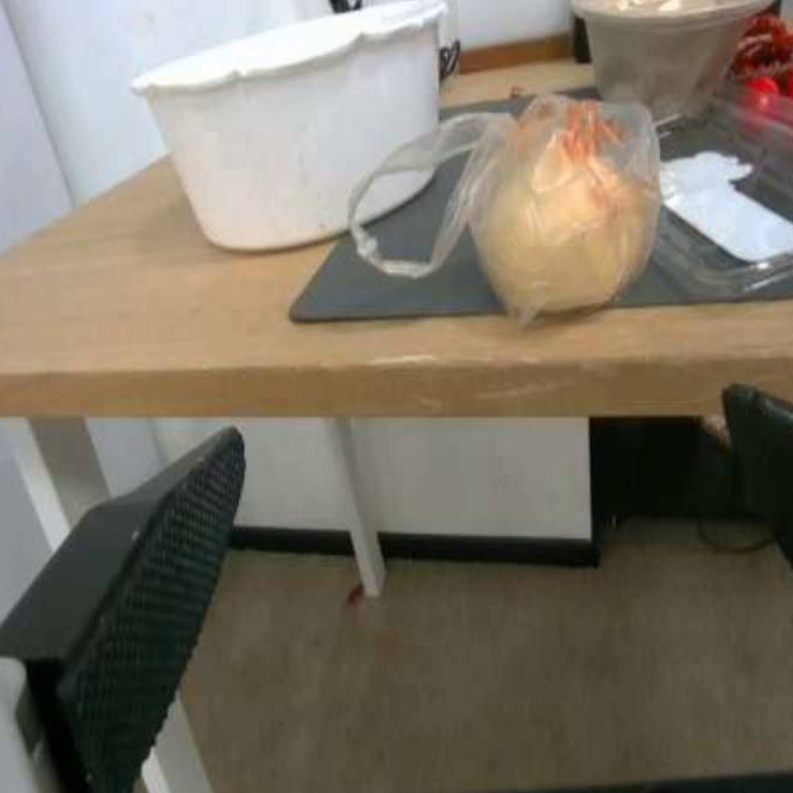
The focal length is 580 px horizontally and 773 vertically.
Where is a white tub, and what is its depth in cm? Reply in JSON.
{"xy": [275, 118], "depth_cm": 34.5}
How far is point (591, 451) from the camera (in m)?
1.008
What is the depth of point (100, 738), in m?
0.072
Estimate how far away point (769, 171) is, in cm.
30.8
